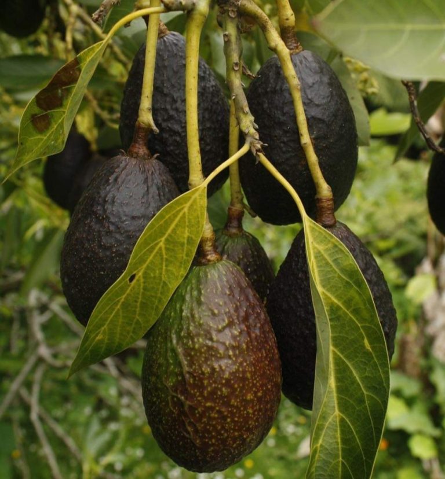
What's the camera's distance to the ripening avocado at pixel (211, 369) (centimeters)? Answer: 49.9 cm.
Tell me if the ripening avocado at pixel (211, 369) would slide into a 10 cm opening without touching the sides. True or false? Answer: True.
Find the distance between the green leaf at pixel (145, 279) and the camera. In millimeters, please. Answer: 499 mm.
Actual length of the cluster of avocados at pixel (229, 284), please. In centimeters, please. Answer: 22.8 cm.
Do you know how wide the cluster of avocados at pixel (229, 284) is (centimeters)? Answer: 16.0 cm.
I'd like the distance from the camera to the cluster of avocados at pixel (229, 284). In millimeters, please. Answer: 518 mm.
